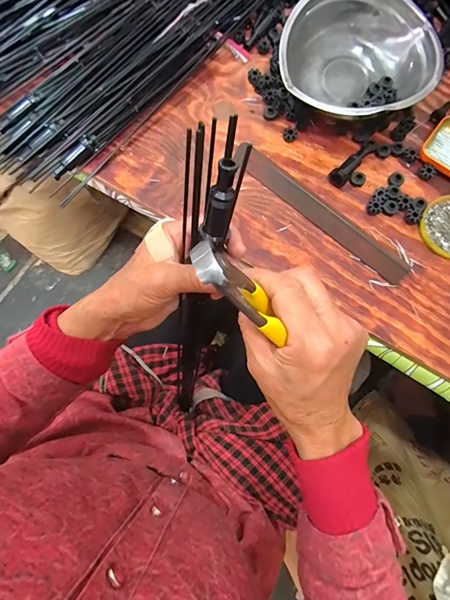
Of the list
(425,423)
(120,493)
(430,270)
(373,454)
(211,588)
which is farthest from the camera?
(425,423)

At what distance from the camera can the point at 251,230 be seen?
1.495ft

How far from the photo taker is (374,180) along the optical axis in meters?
0.475

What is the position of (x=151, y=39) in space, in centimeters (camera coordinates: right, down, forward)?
(-10.5, -37.6, 50.2)

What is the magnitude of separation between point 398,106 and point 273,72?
0.195m

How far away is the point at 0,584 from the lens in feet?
0.588

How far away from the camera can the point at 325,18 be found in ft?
1.516

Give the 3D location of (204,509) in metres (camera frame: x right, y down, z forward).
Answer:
(-0.018, 0.188, 0.327)

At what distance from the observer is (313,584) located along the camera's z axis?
273 mm

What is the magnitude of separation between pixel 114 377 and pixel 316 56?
21.20 inches

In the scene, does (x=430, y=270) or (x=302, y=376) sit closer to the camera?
(x=302, y=376)

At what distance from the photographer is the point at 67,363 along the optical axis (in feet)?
1.006

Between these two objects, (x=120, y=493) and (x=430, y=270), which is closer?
(x=120, y=493)

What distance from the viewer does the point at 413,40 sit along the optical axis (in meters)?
0.466

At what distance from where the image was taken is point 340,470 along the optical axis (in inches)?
9.82

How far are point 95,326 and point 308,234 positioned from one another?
0.283m

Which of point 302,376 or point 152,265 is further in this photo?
point 152,265

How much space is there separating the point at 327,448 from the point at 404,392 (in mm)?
1012

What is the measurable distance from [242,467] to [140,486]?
184mm

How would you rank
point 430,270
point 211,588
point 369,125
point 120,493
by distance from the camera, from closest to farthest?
point 211,588
point 120,493
point 430,270
point 369,125

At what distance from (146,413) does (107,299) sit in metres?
0.275

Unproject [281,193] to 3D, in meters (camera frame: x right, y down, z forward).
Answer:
(0.075, -0.142, 0.465)

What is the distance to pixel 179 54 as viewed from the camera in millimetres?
498
